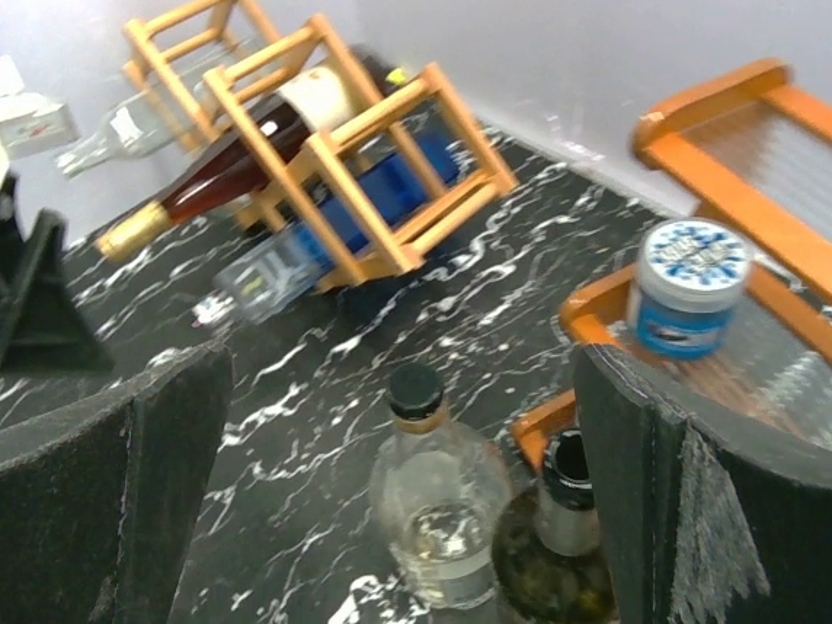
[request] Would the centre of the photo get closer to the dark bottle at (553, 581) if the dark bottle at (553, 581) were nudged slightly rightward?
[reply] no
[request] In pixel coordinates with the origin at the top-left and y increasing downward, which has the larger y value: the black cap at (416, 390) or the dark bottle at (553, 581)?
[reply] the dark bottle
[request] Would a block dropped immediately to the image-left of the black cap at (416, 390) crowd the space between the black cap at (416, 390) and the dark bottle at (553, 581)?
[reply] no
